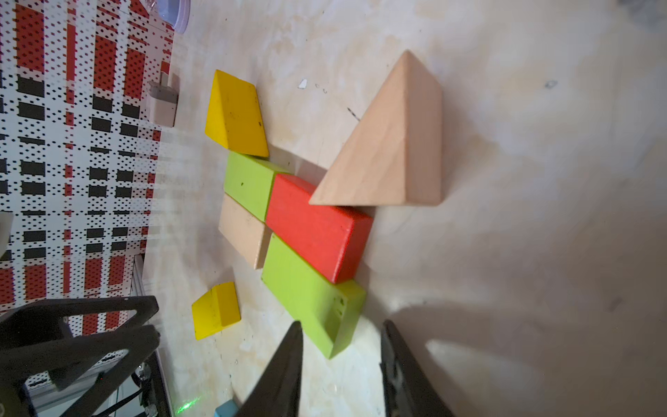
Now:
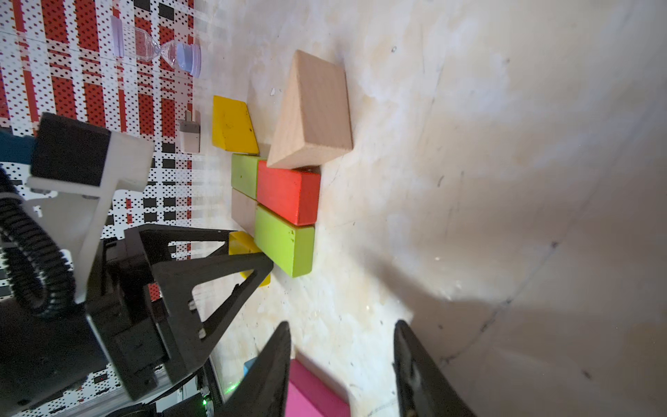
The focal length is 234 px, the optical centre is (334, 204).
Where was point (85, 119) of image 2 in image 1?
[14, 53]
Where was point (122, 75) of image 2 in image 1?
[75, 7]
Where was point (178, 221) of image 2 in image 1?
[133, 199]
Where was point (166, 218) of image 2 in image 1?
[118, 194]
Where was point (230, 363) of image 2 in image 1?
[190, 388]
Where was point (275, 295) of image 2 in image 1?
[270, 338]
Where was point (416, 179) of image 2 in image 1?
[562, 285]
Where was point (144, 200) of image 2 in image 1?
[91, 170]
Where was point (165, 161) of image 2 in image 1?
[124, 126]
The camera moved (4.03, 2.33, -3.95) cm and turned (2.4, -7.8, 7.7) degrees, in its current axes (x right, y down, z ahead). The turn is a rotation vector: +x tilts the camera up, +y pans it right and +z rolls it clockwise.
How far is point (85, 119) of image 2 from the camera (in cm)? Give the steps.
Match in image 1: (14, 53)
Lens distortion: small, but non-square pixels can throw off triangulation
Depth by eye ≈ 40.0 cm
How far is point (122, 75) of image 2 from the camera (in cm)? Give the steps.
Match in image 1: (75, 7)
Lens distortion: small, but non-square pixels can throw off triangulation
Depth by eye ≈ 41.1 cm
